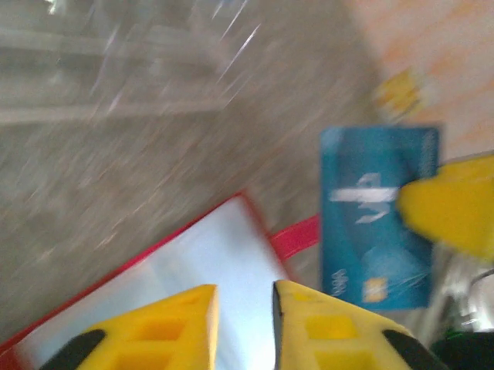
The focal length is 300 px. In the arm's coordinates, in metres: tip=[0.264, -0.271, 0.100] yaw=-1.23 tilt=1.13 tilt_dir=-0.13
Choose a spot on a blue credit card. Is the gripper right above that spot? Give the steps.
Blue credit card: at (363, 231)
Going straight down, the gripper lands at: (132, 316)
Error right in the picture ≈ 0.059 m
Error up in the picture ≈ 0.032 m
Picture right, in the arm's axes = (cos(yaw), sin(yaw)) = (cos(-1.23), sin(-1.23)) = (0.334, -0.942)
Picture up, in the arm's axes = (-sin(yaw), cos(yaw)) = (0.942, 0.334)
Move = error right * picture right + error up * picture up = 0.059 * (0.334, -0.942) + 0.032 * (0.942, 0.334) = (0.050, -0.045) m
Target = tip + move = (0.264, -0.271) + (0.050, -0.045) = (0.314, -0.316) m
Length of the move = sqrt(0.050^2 + (-0.045)^2) = 0.067 m
Lined up (within 0.02 m)? 0.067 >= 0.02, so no
